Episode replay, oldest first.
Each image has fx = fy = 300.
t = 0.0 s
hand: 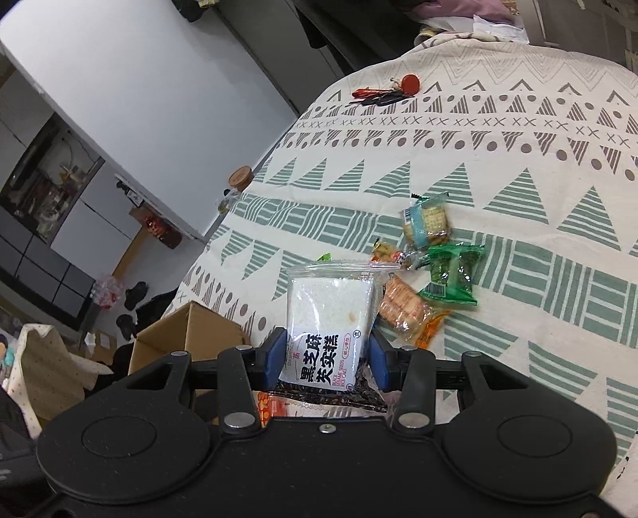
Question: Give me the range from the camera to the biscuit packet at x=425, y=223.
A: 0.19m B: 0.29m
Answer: B

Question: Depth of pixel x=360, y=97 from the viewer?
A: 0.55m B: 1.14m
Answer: A

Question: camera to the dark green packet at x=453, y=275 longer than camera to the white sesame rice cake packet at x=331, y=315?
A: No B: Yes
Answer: B

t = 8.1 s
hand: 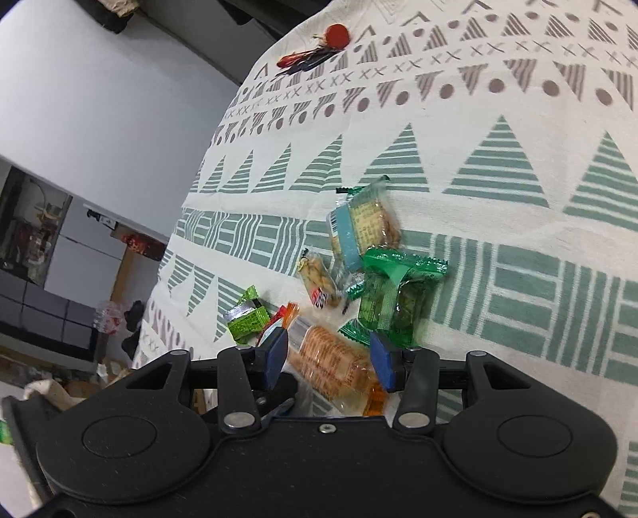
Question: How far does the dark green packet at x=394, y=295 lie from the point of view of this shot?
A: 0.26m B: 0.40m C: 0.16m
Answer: C

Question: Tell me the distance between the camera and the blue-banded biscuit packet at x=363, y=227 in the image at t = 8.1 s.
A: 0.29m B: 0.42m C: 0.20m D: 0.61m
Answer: C

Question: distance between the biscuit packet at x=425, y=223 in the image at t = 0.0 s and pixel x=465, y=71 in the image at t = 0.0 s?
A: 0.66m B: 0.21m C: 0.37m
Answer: C

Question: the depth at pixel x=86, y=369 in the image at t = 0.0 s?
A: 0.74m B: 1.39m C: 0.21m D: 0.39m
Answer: A

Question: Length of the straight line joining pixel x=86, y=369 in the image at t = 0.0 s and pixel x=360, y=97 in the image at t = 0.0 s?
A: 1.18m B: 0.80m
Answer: A

